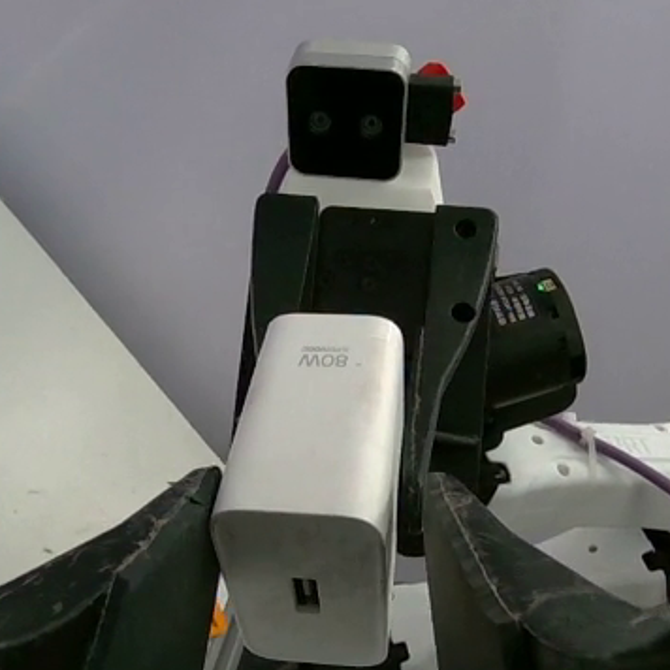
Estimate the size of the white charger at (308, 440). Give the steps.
Real size ~ 7.4 cm
Endpoints: (295, 660), (317, 315)
Size in pixels = sqrt((317 - 295)**2 + (660 - 315)**2) = 346 px
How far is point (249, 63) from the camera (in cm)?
68.6
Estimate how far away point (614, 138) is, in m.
0.69
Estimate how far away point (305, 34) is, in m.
0.67
